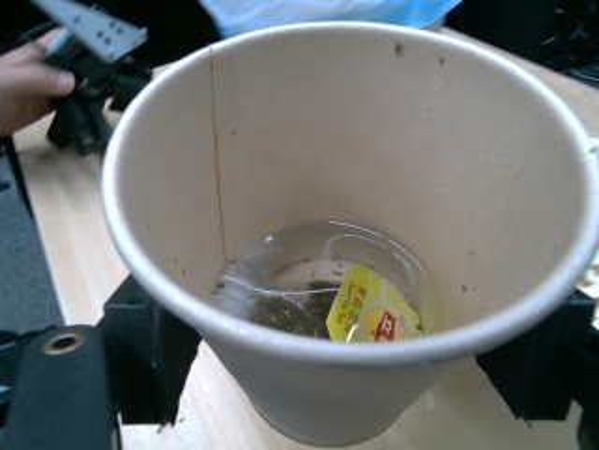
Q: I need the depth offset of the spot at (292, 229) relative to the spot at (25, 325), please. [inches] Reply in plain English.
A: About -36.5 inches.
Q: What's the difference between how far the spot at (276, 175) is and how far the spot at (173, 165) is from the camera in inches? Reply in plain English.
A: 1.6 inches.
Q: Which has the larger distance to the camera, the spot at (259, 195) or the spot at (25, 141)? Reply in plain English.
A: The spot at (25, 141) is deeper.
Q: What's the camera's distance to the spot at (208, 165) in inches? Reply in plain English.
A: About 3.9 inches from the camera.
